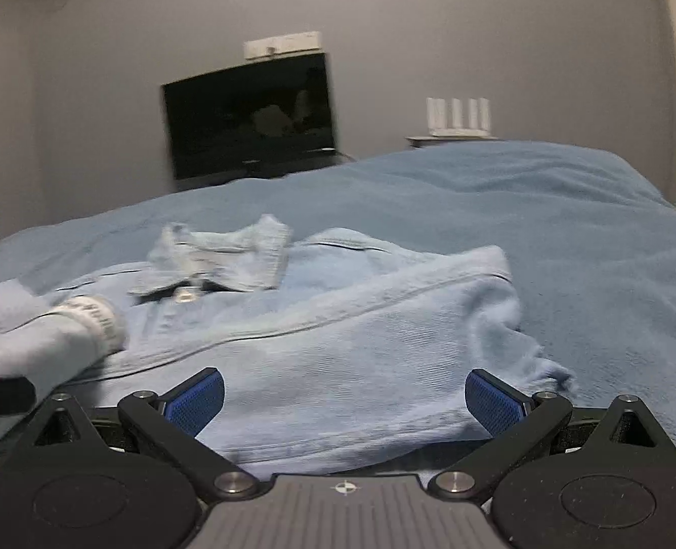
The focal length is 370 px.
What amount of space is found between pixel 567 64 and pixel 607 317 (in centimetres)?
212.7

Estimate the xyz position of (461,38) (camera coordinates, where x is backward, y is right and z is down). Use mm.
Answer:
(-1607, 619, -1205)

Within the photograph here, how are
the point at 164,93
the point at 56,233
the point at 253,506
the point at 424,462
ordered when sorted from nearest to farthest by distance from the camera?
the point at 253,506 < the point at 424,462 < the point at 56,233 < the point at 164,93

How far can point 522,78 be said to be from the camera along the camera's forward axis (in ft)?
5.459

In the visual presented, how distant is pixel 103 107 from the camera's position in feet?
5.554

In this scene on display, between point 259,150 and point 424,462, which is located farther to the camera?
point 259,150

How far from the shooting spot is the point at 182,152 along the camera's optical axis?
1.632 m

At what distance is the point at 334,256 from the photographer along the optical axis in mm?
391

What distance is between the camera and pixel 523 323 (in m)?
0.253

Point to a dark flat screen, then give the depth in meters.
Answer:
(249, 117), 1.599 meters

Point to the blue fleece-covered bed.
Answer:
(596, 243)

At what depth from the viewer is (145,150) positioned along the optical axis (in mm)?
1785

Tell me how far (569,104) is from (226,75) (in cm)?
180.5

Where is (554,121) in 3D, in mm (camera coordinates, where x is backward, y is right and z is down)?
(-1736, 1184, -847)

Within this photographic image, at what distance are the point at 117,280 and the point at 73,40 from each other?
7.393 feet

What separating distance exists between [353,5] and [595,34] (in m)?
1.440

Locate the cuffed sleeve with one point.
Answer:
(65, 334)

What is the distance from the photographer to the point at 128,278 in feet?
1.291

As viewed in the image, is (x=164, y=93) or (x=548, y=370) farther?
(x=164, y=93)

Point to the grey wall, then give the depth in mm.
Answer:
(444, 5), 1543 mm

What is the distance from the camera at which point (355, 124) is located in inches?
69.62
